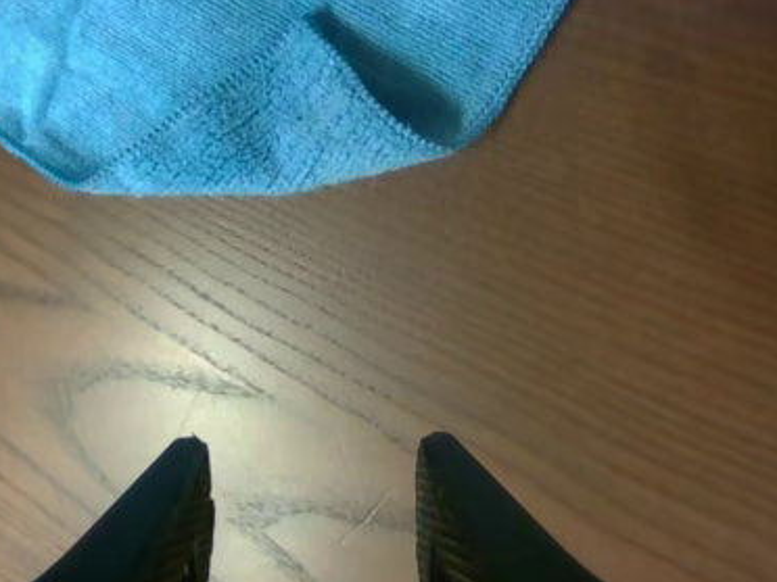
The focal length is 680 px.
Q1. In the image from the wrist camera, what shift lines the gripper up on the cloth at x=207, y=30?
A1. left: 36 millimeters, up: 38 millimeters

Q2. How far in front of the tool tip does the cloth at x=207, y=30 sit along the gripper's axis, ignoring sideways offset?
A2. 180 millimeters

